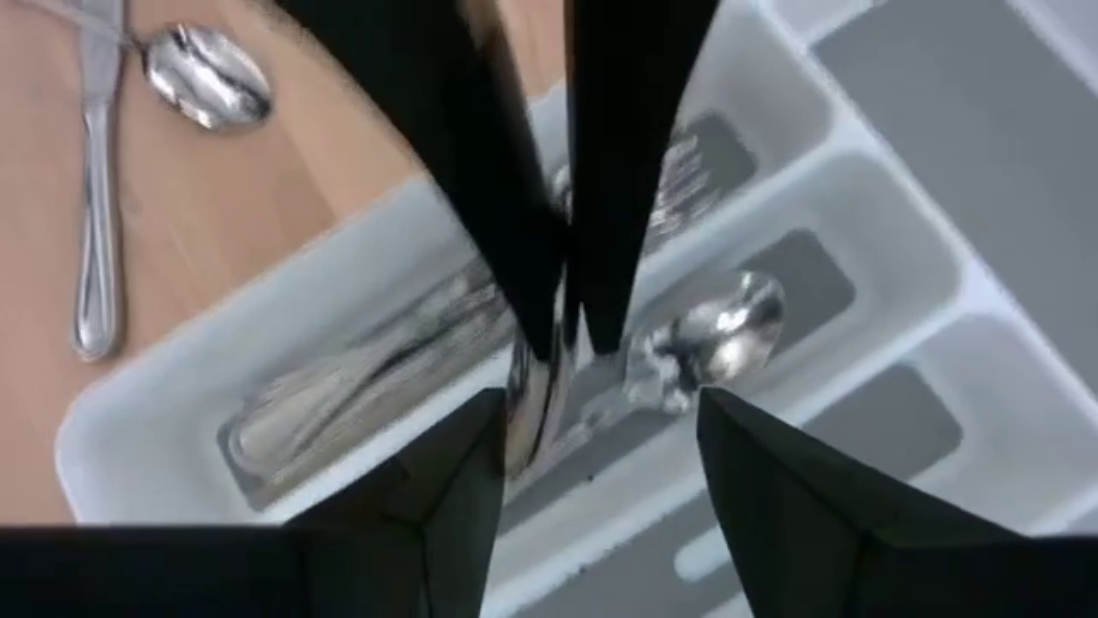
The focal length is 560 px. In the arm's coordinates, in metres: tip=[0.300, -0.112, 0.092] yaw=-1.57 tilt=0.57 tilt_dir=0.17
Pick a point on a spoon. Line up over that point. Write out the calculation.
Spoon: at (536, 409)
Going straight down, the gripper lands at: (607, 414)
Offset right in the picture ≈ -0.012 m
Offset up in the picture ≈ -0.001 m
Picture right, in the arm's axes = (cos(yaw), sin(yaw)) = (cos(-1.57), sin(-1.57)) = (0.001, -1.000)
Picture up, in the arm's axes = (-sin(yaw), cos(yaw)) = (1.000, 0.001)
Move = offset right × picture right + offset up × picture up = -0.012 × (0.001, -1.000) + (-0.001) × (1.000, 0.001) = (-0.001, 0.012) m
New position = tip + move = (0.300, -0.112) + (-0.001, 0.012) = (0.299, -0.100) m
Distance to move = √((-0.001)² + 0.012²) = 0.012 m
Lined up before the move (within 0.02 m)? 0.012 < 0.02, so yes
